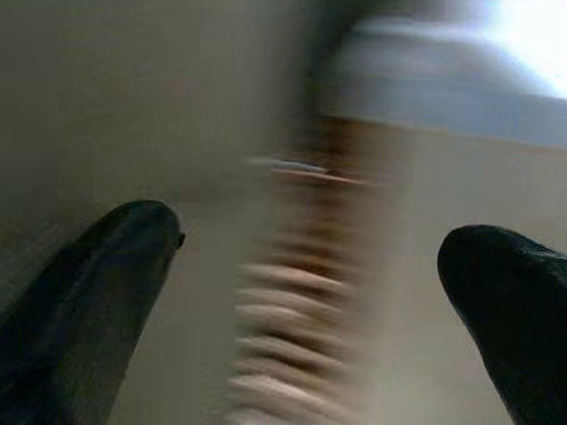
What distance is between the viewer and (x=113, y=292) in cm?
7.8

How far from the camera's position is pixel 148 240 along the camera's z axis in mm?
80

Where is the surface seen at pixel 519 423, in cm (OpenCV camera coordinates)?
(3.8, 3.4, 7.5)

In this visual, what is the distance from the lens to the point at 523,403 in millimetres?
73

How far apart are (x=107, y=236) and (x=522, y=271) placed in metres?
0.07

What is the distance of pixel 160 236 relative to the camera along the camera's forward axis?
0.263 ft

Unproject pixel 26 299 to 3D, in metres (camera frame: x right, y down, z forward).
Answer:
(-0.035, 0.012, 0.060)

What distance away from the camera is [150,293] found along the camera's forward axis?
85 millimetres

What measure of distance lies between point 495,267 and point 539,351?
0.059 ft

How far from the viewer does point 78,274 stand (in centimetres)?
6.3

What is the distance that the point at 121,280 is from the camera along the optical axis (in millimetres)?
80

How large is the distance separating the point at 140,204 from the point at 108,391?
0.103ft

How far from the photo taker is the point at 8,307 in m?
0.06

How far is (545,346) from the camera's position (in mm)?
68

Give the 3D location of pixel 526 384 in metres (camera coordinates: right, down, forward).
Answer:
(0.038, 0.027, 0.072)
